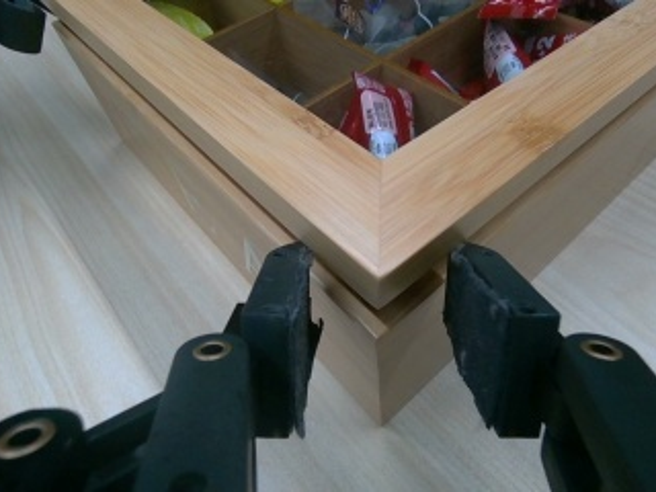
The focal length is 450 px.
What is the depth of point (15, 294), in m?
0.211
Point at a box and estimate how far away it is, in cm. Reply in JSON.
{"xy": [523, 158], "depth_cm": 9.5}
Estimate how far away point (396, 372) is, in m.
0.115
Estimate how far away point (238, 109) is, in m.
0.114
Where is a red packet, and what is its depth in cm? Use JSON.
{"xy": [378, 119], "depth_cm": 13.9}
